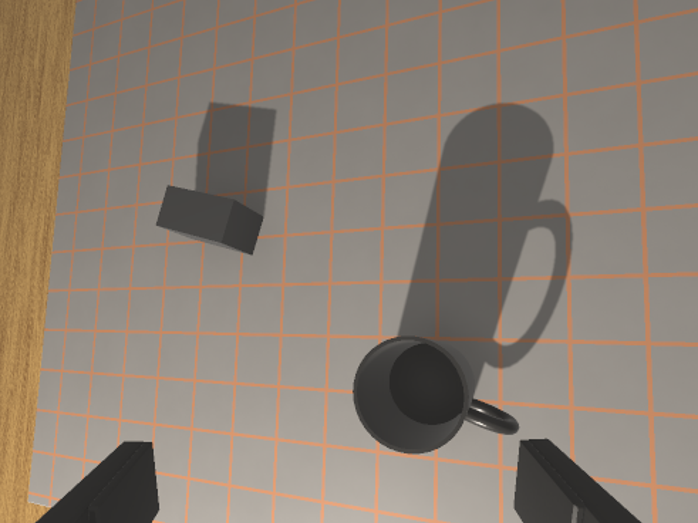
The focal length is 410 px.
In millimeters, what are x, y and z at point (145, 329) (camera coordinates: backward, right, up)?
(-497, -253, -85)

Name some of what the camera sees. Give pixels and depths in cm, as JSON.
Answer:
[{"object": "block", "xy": [209, 219], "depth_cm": 42.4}, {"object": "mug", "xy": [420, 395], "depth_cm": 37.2}]

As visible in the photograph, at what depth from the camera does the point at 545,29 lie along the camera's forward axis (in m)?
0.412

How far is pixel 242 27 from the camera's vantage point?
0.536m

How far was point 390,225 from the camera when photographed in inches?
16.58

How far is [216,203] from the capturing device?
425mm

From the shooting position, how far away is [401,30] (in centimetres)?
46.2

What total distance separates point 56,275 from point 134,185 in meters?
0.175

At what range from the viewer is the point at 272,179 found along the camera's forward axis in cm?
47.8

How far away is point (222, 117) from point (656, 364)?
0.510 metres

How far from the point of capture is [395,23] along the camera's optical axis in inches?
18.34

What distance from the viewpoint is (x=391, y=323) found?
1.311 feet

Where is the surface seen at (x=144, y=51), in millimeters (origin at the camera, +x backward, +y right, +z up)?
(-587, -279, 281)
